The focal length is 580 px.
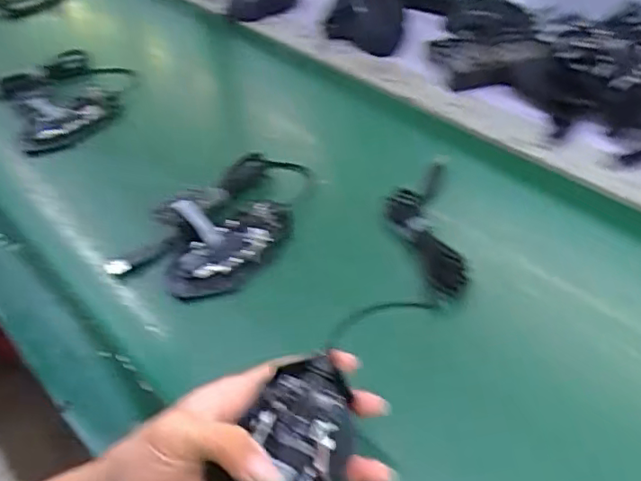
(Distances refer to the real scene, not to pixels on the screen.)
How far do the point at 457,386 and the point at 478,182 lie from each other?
19.6 centimetres

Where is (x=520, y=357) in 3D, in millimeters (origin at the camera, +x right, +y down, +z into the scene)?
(151, 88, 432)

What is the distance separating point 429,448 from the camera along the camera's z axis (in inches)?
17.86

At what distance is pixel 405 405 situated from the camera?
450mm

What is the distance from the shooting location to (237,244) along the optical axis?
49.3 centimetres

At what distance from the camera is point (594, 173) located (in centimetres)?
53.1

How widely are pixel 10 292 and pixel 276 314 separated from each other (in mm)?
221

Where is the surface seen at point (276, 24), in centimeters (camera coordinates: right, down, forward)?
(-6.0, -29.5, 79.0)

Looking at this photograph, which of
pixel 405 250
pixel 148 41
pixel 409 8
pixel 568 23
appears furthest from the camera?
pixel 148 41

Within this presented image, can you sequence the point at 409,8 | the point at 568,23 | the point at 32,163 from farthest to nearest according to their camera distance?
the point at 409,8
the point at 568,23
the point at 32,163

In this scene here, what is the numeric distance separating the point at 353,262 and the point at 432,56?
34.4 centimetres

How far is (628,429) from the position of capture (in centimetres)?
41.8

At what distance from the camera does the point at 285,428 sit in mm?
333

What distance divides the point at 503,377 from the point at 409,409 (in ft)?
0.250

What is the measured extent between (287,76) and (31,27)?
1.220ft

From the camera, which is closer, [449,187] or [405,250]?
[405,250]

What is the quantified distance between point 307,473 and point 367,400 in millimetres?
52

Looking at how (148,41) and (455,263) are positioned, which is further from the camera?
(148,41)

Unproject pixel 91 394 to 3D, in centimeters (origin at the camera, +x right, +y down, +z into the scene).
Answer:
(-16.0, 10.7, 41.4)

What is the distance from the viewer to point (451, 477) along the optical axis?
1.493 feet

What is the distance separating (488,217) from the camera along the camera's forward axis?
508 millimetres

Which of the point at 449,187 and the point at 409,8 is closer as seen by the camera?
the point at 449,187

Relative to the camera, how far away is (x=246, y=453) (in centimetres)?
30.4
